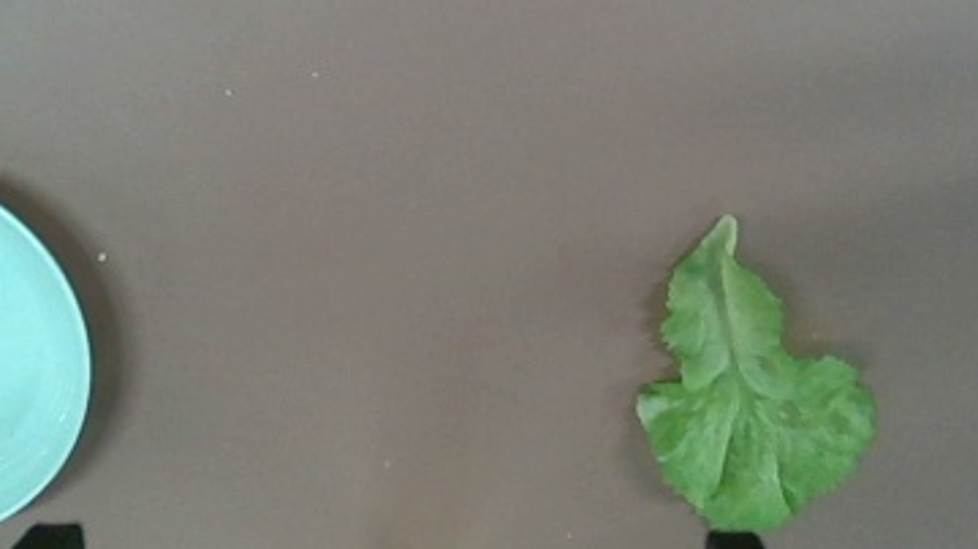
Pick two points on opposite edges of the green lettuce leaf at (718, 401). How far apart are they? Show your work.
Real span ≈ 8.9 cm
Endpoints: (652, 456), (786, 346)
Span in the image = √((786 − 652)² + (456 − 346)²) = 173 px
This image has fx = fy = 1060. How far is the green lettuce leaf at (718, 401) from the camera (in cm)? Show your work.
Depth = focal length × real span ÷ span in the image = 1060 × 8.9 ÷ 173 = 54.5 cm
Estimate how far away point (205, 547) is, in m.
0.563
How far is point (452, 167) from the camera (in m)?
0.525
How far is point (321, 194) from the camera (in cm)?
52.5
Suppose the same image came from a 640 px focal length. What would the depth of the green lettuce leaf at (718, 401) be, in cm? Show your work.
Depth = focal length × real span ÷ span in the image = 640 × 8.9 ÷ 173 = 32.9 cm
